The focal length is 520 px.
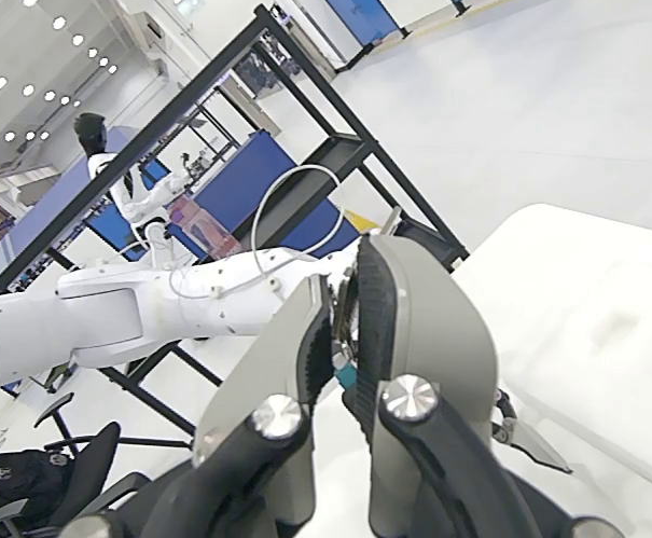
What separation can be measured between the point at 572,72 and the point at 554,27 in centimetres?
78.2

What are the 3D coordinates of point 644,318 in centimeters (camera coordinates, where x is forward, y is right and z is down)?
(46.9, 30.5, 4.7)

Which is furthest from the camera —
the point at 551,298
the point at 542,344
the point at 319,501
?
the point at 319,501

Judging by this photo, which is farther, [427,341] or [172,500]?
[427,341]

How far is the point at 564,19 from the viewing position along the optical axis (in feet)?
9.695

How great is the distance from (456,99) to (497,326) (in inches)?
114.91

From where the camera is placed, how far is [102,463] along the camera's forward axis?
211.5 cm

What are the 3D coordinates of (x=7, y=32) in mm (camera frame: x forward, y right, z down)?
(6093, -3711, -2741)

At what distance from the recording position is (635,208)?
1.495 metres

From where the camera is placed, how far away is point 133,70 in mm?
6348

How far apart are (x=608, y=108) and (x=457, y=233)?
2.597 feet

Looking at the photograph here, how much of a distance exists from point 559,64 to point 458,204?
1.030 m

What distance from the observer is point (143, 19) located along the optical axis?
6337mm

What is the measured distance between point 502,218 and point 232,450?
6.608ft

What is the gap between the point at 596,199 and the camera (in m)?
1.653

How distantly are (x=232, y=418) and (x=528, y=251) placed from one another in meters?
0.692

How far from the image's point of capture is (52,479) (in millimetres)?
2029

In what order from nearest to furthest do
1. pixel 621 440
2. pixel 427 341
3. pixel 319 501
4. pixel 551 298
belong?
pixel 427 341 → pixel 621 440 → pixel 551 298 → pixel 319 501

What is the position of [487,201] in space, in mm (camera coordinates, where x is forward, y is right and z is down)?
(2133, 671, -292)

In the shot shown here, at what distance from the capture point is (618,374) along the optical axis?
1.478ft

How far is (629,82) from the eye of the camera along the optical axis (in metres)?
1.993

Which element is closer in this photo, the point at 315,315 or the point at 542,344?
the point at 315,315

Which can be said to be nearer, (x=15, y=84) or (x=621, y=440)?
(x=621, y=440)
